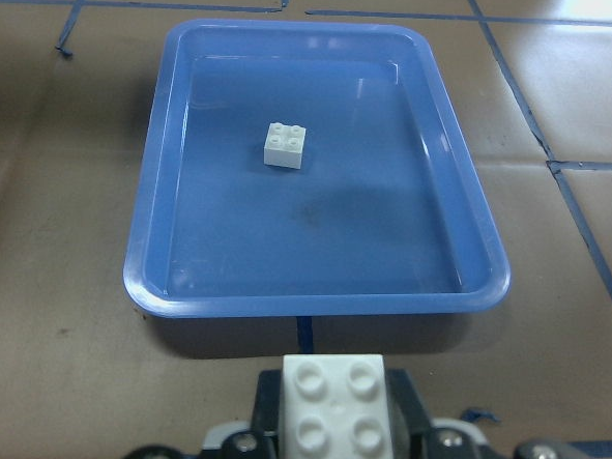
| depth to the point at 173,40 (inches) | 18 |
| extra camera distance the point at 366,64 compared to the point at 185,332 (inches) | 7 |
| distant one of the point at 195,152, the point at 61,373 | point at 195,152 |
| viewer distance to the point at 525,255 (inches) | 15 |
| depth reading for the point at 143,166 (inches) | 15 |
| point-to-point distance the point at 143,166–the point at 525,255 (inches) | 12 |
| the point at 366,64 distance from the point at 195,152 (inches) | 9 |
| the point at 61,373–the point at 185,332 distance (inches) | 3 |
